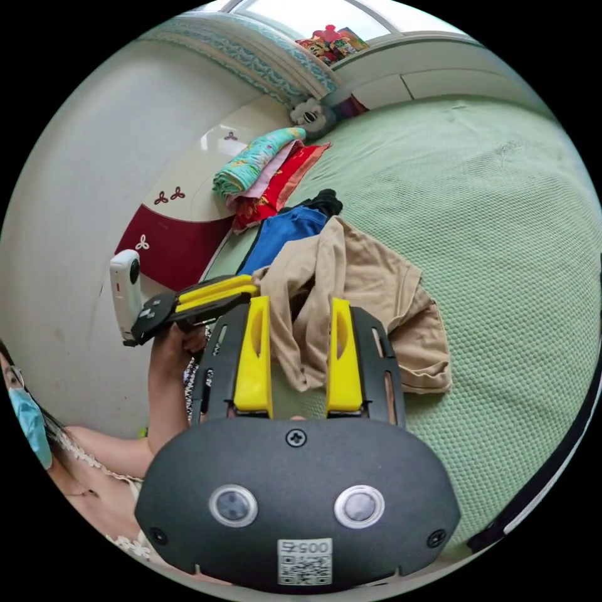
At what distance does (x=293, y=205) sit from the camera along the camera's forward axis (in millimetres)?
705

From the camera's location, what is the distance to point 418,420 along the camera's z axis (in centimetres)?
16.5

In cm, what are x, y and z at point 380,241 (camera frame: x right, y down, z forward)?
(15.3, -12.6, 31.9)

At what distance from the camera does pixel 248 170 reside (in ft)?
2.326

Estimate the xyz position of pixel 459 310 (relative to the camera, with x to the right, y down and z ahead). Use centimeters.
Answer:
(21.2, 0.8, 18.3)

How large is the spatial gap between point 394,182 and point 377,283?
0.304 m

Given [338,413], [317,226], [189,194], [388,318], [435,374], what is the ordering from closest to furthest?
[338,413] < [435,374] < [388,318] < [317,226] < [189,194]

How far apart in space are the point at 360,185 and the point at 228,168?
703mm

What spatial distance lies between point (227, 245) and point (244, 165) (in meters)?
0.503

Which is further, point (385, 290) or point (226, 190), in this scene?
point (226, 190)

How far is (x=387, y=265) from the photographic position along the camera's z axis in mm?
282

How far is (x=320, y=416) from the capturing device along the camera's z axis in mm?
258

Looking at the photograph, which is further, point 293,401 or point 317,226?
point 317,226

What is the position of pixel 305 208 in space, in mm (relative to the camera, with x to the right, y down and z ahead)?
(5, -225, 379)

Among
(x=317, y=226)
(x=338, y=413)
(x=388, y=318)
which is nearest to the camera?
(x=338, y=413)

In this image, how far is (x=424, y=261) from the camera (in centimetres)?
24.4

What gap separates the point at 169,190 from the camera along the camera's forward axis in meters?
0.774

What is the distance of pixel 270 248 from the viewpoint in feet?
1.451

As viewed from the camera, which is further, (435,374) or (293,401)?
(293,401)

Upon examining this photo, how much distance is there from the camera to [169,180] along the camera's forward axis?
76.0cm

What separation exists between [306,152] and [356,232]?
0.915 metres

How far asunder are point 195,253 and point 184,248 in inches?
3.17

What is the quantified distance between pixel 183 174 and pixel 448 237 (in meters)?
1.394
